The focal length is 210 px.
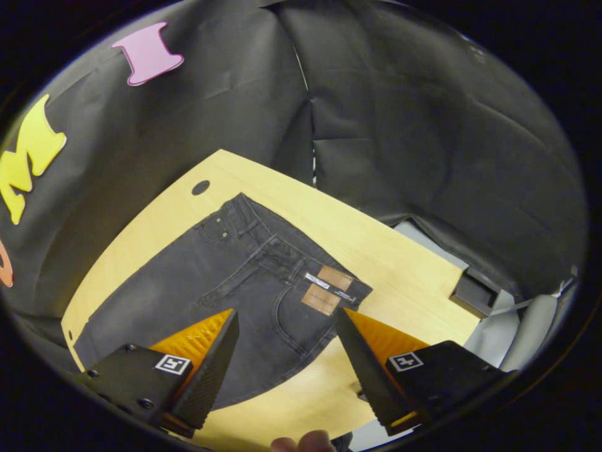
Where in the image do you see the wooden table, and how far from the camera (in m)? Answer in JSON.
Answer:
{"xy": [410, 282], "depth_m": 0.211}

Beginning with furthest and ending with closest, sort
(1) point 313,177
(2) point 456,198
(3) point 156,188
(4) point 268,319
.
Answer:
(1) point 313,177 > (2) point 456,198 > (3) point 156,188 > (4) point 268,319

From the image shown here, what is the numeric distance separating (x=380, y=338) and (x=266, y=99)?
2.448ft

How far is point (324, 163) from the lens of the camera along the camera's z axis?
909 mm

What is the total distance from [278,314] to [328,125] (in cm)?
80.3

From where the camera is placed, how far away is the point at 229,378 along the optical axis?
170mm

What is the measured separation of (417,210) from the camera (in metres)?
0.955

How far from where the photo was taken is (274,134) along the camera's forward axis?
665mm

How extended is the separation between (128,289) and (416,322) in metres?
0.465

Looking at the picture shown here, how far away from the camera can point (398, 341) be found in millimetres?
84

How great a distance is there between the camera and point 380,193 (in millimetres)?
995

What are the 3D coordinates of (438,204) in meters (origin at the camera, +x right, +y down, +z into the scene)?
(0.677, -0.124, 0.824)

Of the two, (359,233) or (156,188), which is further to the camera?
(156,188)

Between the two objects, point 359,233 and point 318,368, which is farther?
point 359,233

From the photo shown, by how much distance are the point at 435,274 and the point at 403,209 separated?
0.923 metres

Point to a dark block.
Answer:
[473, 292]

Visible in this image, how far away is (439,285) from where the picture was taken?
197mm

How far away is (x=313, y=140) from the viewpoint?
82.0 cm

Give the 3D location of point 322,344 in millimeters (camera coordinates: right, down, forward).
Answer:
(27, 149, 189)
